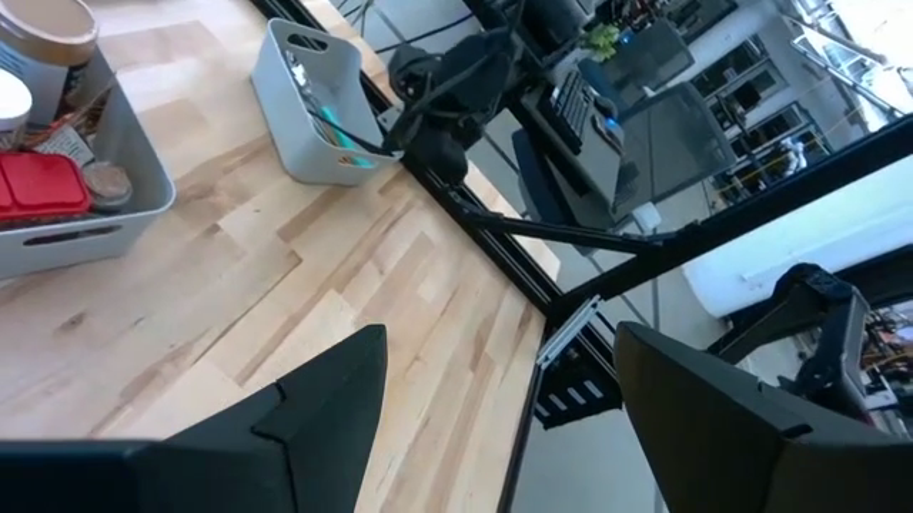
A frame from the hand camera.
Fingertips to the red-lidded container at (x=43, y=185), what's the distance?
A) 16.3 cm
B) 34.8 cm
B
